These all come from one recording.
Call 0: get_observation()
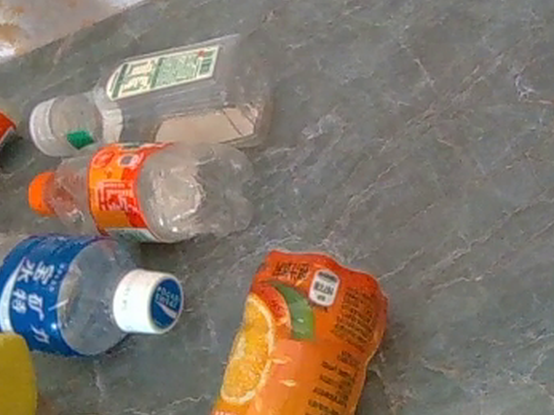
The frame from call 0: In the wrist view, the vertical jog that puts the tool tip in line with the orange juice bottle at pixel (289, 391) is 127 mm down.
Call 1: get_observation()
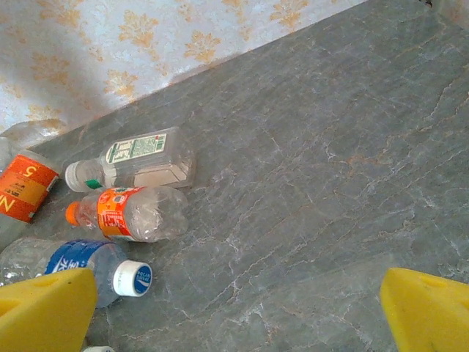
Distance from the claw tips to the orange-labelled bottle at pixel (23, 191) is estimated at 393 mm.
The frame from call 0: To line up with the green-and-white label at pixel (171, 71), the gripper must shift left.
